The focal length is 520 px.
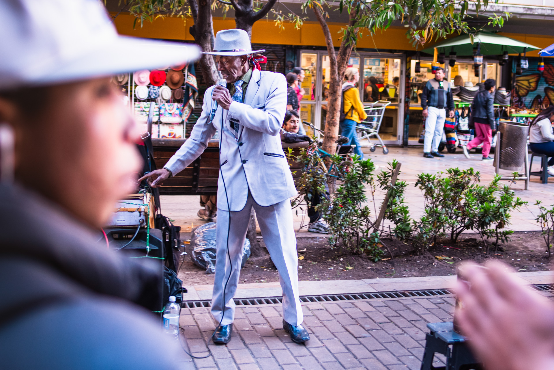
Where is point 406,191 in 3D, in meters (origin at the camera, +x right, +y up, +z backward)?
(2.58, -0.14, -10.37)

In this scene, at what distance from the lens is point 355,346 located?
12.7 feet

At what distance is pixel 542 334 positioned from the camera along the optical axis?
83cm

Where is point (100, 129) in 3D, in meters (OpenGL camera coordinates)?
(-0.23, 0.07, -0.67)

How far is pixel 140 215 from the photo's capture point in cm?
344

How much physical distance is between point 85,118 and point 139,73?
12169 mm

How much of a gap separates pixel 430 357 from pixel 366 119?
44.7 feet

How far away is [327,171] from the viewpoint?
690cm

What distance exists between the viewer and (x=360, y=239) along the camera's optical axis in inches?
236

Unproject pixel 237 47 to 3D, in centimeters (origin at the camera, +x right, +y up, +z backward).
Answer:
(-30, 102, -386)

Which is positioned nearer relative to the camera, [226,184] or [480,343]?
[480,343]

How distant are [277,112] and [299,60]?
13.2 metres

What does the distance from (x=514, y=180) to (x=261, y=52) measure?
4.60 meters

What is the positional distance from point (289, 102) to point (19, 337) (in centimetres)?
907

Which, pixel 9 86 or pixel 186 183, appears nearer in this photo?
pixel 9 86

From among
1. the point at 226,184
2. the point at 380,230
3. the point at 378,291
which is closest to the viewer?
the point at 226,184

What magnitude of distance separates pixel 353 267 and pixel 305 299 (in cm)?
114

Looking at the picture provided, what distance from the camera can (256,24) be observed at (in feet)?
49.6

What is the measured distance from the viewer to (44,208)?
63 centimetres

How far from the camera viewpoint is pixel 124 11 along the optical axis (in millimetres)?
13289

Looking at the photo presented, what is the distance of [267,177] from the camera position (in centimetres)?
383

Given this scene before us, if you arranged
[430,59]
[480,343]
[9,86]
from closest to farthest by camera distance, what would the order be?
[9,86]
[480,343]
[430,59]
